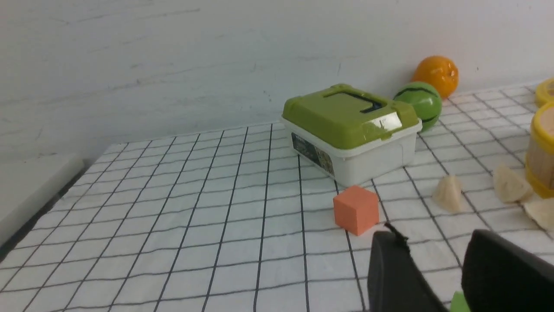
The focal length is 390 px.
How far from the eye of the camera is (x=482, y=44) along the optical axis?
72.9cm

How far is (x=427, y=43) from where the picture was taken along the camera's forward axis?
0.721 meters

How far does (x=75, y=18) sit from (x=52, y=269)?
0.445 metres

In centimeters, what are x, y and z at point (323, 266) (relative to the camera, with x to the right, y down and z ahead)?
(4.5, 10.8, 40.1)

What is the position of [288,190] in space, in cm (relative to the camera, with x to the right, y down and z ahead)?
(1.2, 4.1, 54.6)

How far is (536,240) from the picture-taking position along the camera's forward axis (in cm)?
39.2

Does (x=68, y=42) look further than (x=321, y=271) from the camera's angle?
Yes

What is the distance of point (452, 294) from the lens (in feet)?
1.117

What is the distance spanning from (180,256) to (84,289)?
4.03 inches

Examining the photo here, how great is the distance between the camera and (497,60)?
0.746 m

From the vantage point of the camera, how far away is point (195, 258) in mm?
439

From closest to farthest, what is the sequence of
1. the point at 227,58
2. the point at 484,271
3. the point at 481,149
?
the point at 484,271
the point at 481,149
the point at 227,58

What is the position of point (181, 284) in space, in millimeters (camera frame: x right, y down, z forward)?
(-102, 127, 404)

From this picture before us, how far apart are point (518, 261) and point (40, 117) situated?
866 millimetres

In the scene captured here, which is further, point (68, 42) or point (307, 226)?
point (68, 42)

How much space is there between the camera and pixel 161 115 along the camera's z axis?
2.526 feet

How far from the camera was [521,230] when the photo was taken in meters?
0.409

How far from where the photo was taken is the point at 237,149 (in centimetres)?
70.0

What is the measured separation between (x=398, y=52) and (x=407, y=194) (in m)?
0.339

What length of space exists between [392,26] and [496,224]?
418 mm

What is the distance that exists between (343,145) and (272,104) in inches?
12.39

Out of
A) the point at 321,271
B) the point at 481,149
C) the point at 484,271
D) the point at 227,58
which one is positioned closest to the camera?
the point at 484,271
